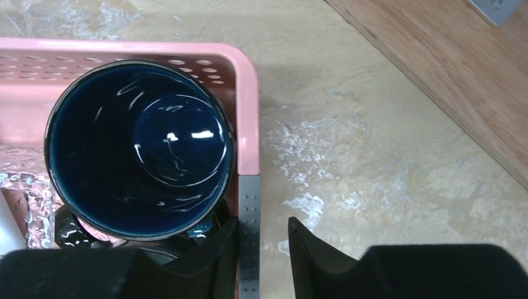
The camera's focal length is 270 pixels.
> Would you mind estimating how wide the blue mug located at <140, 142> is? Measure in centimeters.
roughly 9.0 centimeters
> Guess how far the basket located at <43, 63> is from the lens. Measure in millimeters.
About 157 millimeters from the camera.
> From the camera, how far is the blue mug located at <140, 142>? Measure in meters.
Roughly 0.183 meters.
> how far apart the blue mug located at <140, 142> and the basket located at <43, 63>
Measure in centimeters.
It comes to 6.9 centimeters.
